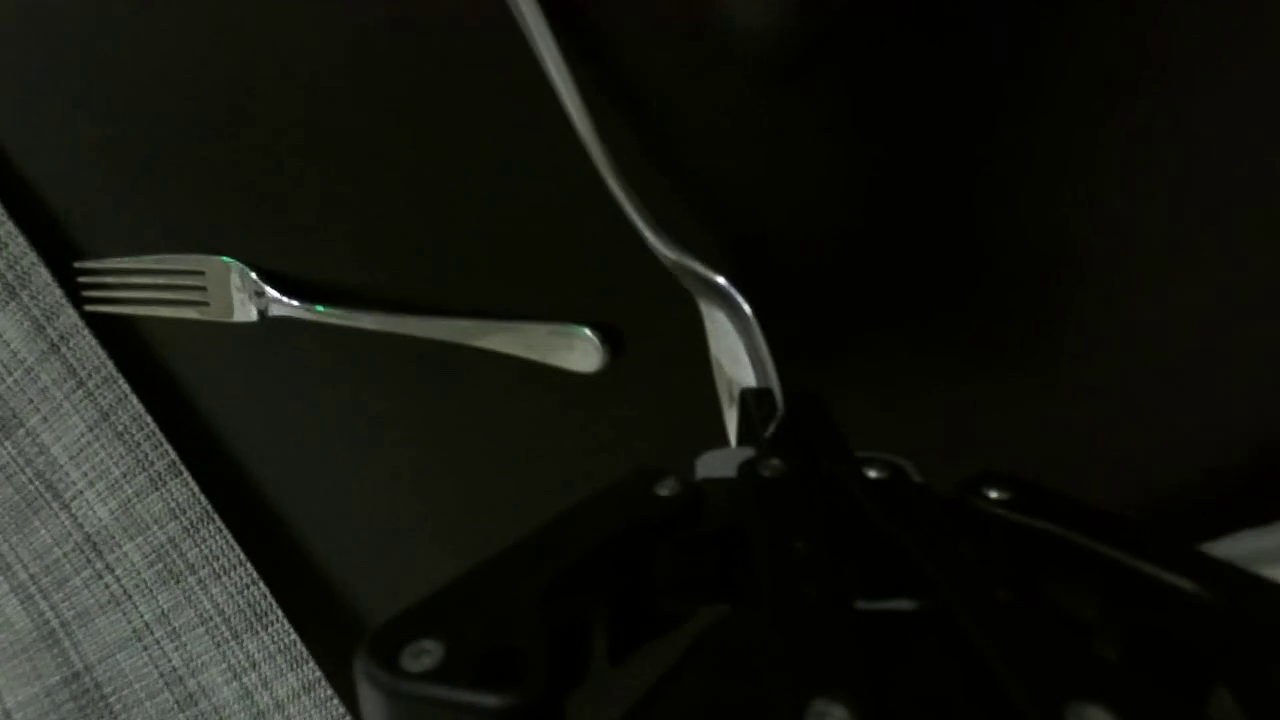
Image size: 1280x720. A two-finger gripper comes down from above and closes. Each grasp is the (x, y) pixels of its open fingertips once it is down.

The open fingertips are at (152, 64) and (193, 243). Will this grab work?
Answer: No

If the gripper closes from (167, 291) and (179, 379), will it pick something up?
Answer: No

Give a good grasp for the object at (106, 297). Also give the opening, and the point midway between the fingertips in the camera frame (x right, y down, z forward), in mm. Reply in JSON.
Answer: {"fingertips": [[133, 222], [150, 336]], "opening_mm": 41, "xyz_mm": [-173, -28, 253]}

